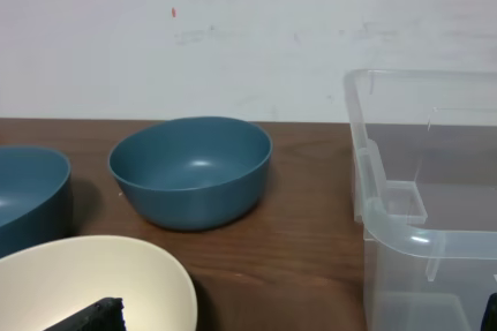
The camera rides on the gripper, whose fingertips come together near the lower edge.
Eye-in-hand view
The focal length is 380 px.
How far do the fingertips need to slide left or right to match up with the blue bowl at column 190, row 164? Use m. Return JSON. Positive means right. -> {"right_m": -0.133}
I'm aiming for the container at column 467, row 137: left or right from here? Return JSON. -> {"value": "right"}
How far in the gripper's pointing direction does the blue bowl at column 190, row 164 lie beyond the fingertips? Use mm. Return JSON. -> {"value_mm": 360}
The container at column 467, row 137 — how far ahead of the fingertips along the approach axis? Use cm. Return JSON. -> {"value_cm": 31.8}
